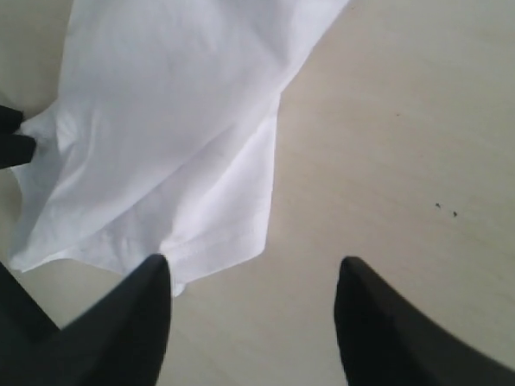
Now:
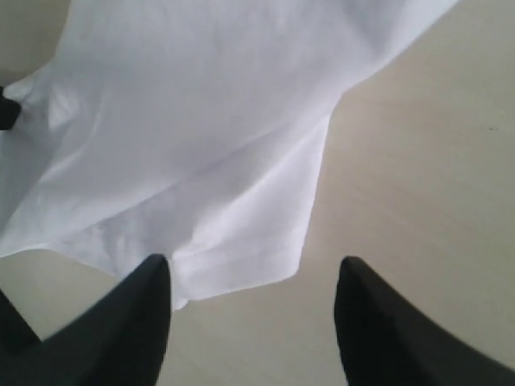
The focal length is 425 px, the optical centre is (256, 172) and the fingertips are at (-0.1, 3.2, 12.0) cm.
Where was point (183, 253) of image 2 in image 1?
[169, 244]
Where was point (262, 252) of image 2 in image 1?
[232, 237]
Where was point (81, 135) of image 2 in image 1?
[82, 152]
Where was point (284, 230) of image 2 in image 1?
[248, 216]
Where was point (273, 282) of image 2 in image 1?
[245, 261]
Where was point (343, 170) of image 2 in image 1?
[292, 162]
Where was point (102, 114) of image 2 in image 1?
[96, 131]
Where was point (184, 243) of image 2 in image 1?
[167, 235]
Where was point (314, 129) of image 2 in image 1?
[258, 128]
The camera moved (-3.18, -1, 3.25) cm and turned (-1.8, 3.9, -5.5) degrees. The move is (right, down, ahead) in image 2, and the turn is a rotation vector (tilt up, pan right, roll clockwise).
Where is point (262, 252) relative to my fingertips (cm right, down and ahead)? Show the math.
Same point in image 1: (232, 237)
Lens distortion: small
With the camera's turn undone = (232, 237) rotated by (1.8, -3.9, 5.5) degrees = (198, 220)
Shift in x = 198 - 262 = -64 px
Pixels from centre = 198 - 256 = -58 px
Depth = (focal length · move right - pixels from centre · move ahead) / shift = (425 · (-3.18) - (-58) · 3.25) / (-64) = (-1351.5 - (-188.5)) / (-64) = -1163 / (-64) = 18.2 cm
Right of the camera = (x - centre x) · depth / focal length = (262 - 256) · 18.2 / 425 = 0.3 cm
Down from the camera = (y - centre y) · depth / focal length = (252 - 172) · 18.2 / 425 = 3.4 cm
Offset = (right, down, depth) - fingertips = (0.3, 3.4, 18.2) - (-0.1, 3.2, 12.0) = (0.4, 0.2, 6.2) cm
Would the fingertips close on that exact spot? no
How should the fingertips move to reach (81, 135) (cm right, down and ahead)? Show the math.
Same point in image 1: (82, 152)
Lens distortion: small
With the camera's turn undone = (82, 152) rotated by (1.8, -3.9, 5.5) degrees = (50, 119)
Shift in x = 50 - 81 = -31 px
Pixels from centre = 50 - 256 = -206 px
Depth = (focal length · move right - pixels from centre · move ahead) / shift = (425 · (-3.18) - (-206) · 3.25) / (-31) = (-1351.5 - (-669.5)) / (-31) = -682 / (-31) = 22.0 cm
Right of the camera = (x - centre x) · depth / focal length = (81 - 256) · 22.0 / 425 = -9.1 cm
Down from the camera = (y - centre y) · depth / focal length = (135 - 172) · 22.0 / 425 = -1.9 cm
Offset = (right, down, depth) - fingertips = (-9.1, -1.9, 22.0) - (-0.1, 3.2, 12.0) = (-9.0, -5.1, 10.0) cm
Would the fingertips close on that exact spot? no
